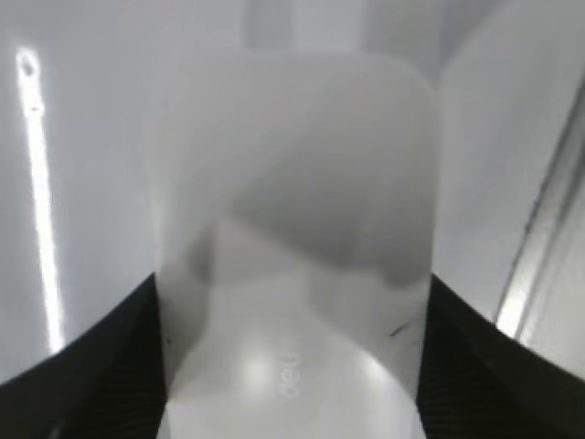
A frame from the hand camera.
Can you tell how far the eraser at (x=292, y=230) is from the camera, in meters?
0.095 m

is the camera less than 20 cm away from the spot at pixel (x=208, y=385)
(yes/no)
yes

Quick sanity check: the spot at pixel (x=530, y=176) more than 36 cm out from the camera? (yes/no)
no

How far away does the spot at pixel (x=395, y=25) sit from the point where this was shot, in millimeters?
169 mm

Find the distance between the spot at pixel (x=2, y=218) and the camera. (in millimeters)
207 mm

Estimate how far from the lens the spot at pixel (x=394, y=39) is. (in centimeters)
17.1 cm

